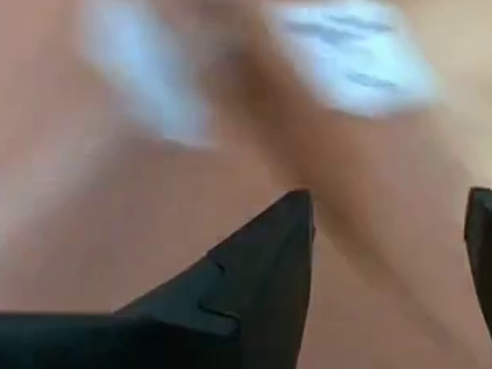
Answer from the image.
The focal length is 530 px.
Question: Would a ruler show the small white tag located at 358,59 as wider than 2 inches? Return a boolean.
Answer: False

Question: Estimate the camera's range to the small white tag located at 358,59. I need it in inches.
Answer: Approx. 7.1 inches

